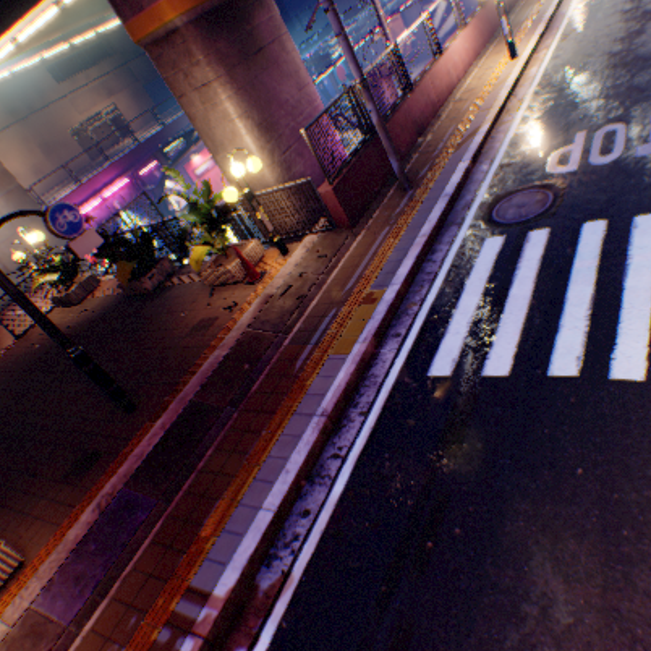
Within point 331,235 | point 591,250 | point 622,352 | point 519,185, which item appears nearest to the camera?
point 622,352

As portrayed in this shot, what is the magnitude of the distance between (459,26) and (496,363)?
1394cm

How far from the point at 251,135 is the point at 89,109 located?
1983 inches

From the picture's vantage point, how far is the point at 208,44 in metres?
10.3

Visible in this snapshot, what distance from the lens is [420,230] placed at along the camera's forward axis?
9.48 metres

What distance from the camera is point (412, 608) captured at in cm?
455

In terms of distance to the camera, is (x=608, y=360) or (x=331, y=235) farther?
(x=331, y=235)

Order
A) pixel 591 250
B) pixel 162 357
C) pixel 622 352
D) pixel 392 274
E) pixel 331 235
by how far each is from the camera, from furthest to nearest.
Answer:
pixel 331 235 > pixel 162 357 > pixel 392 274 > pixel 591 250 > pixel 622 352

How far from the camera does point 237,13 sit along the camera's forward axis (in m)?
10.9

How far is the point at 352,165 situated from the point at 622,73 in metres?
6.47

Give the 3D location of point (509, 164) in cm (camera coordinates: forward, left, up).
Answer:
(1032, -378, 329)

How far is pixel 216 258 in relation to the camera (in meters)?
11.7

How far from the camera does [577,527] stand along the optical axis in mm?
4354

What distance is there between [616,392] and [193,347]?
7157mm

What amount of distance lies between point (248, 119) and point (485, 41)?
1093cm

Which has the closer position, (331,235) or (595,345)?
(595,345)

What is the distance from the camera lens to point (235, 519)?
20.2ft

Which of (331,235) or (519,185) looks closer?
(519,185)

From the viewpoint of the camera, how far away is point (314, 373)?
763 cm

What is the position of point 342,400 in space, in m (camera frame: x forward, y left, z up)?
(7.02, -0.26, -1.02)

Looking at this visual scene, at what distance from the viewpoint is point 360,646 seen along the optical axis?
4527 mm

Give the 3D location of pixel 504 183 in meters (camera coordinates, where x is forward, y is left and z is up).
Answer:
(9.79, -3.49, 2.74)

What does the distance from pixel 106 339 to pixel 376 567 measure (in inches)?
368
